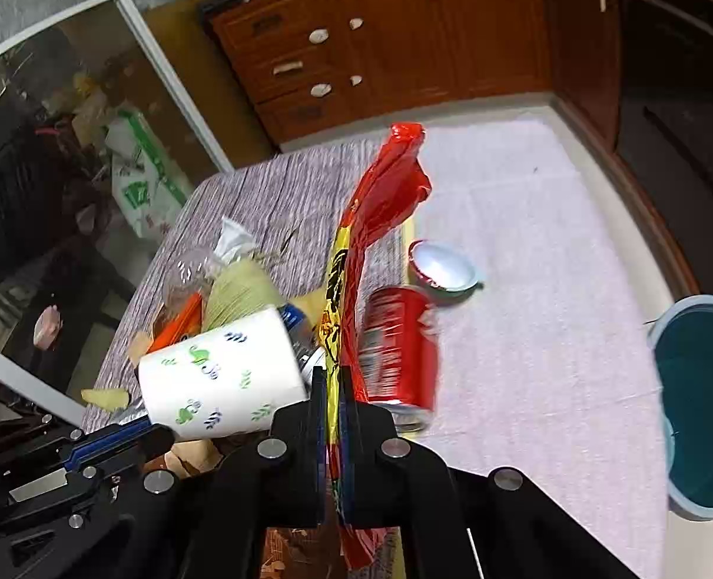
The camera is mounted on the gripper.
How distant is point (x=278, y=25) from point (x=123, y=145) (inches)? Leave out the unit.
27

Next: point (x=193, y=19) or point (x=480, y=162), which is closer to the camera?
point (x=480, y=162)

As seen in the photo, which lies farther from the camera: point (x=333, y=112) or point (x=241, y=465)?
point (x=333, y=112)

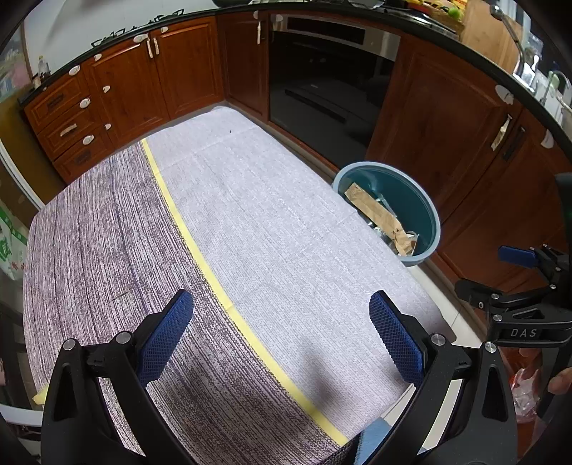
How distant is point (x=102, y=252) from point (x=459, y=270) (inches)? Leave out the unit.
38

Next: point (x=204, y=265) or point (x=117, y=206), which is closer to the camera?
point (x=204, y=265)

As seen in the photo, which lies farther from the camera: point (x=459, y=270) or point (x=283, y=196)?
point (x=459, y=270)

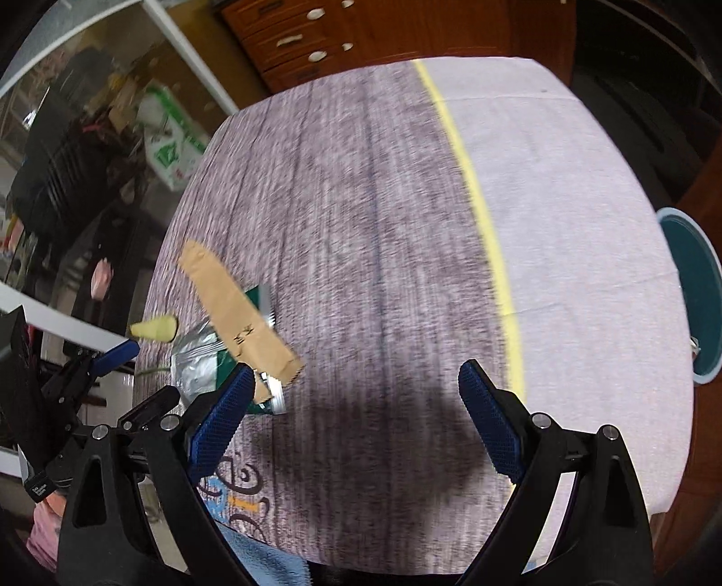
How distant is point (x=272, y=88) from point (x=258, y=439) (inches)? Leave out the unit.
58

As seen in the photo, which lies farther from the camera: point (x=164, y=327) or point (x=577, y=240)?
point (x=164, y=327)

